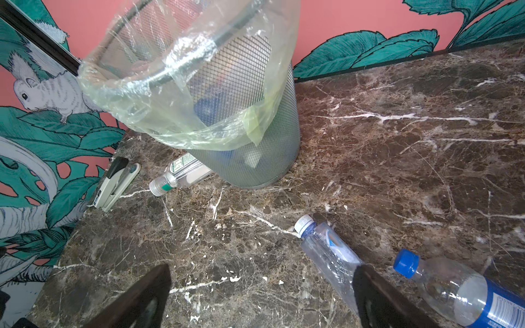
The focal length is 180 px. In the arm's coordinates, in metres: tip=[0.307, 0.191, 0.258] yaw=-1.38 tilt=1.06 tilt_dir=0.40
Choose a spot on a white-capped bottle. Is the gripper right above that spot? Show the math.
White-capped bottle: at (327, 250)
Spot straight below the gripper: (313, 286)
Error right in the image ≈ 0.031 m
Error up in the image ≈ 0.039 m
Image right, in the arm's axes = (cos(yaw), sin(yaw)) = (cos(-1.38), sin(-1.38)) = (0.190, -0.982)
Image up, in the arm's axes = (-sin(yaw), cos(yaw)) = (0.982, 0.190)
Move = error right * image right + error up * image up = 0.031 * (0.190, -0.982) + 0.039 * (0.982, 0.190) = (0.044, -0.023) m
New position = tip + move = (0.307, 0.191) + (0.044, -0.023) = (0.351, 0.168) m
Distance to move = sqrt(0.044^2 + (-0.023)^2) = 0.050 m
Lined up (within 0.02 m)? 0.050 >= 0.02, so no
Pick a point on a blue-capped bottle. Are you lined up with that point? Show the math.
Blue-capped bottle: at (443, 284)
Spot straight below the gripper: (313, 286)
Error right in the image ≈ 0.149 m
Error up in the image ≈ -0.001 m
Image right, in the arm's axes = (cos(yaw), sin(yaw)) = (cos(-1.38), sin(-1.38)) = (0.190, -0.982)
Image up, in the arm's axes = (-sin(yaw), cos(yaw)) = (0.982, 0.190)
Move = error right * image right + error up * image up = 0.149 * (0.190, -0.982) + (-0.001) * (0.982, 0.190) = (0.027, -0.147) m
New position = tip + move = (0.307, 0.191) + (0.027, -0.147) = (0.334, 0.044) m
Distance to move = sqrt(0.027^2 + (-0.147)^2) = 0.149 m
Lined up (within 0.02 m)? 0.149 >= 0.02, so no
